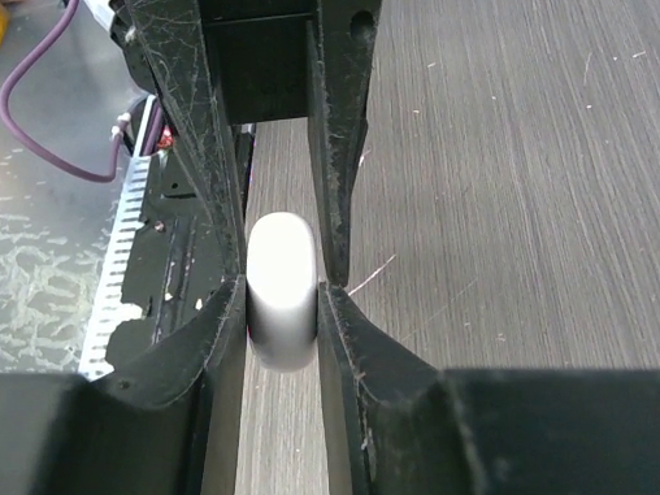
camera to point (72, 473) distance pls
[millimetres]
37 millimetres
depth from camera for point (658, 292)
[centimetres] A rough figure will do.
35 centimetres
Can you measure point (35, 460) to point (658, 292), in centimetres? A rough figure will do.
39 centimetres
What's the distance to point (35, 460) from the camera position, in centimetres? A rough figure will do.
3 centimetres
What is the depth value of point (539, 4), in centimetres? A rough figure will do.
48 centimetres
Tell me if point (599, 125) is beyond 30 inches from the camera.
no
